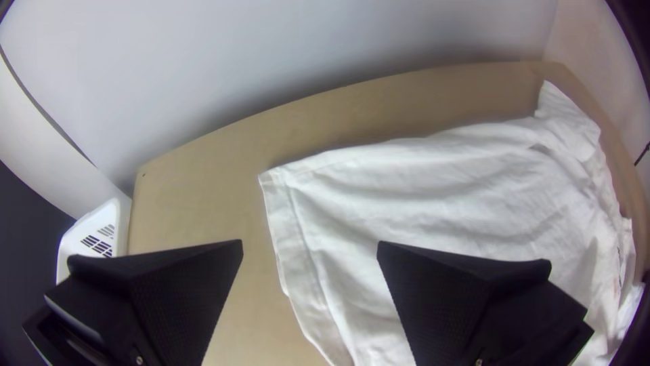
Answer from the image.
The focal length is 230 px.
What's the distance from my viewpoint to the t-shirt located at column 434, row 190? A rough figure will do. Roughly 0.23 meters.
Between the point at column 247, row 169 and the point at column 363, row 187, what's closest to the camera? The point at column 363, row 187.
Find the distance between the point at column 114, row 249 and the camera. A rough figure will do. Roughly 0.26 meters.
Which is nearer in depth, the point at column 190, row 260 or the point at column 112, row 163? The point at column 190, row 260.
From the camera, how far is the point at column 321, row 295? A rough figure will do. Roughly 0.19 meters.
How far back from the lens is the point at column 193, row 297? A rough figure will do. Roughly 0.06 meters.
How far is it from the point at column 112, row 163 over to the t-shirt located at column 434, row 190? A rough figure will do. Roughly 0.87 meters.
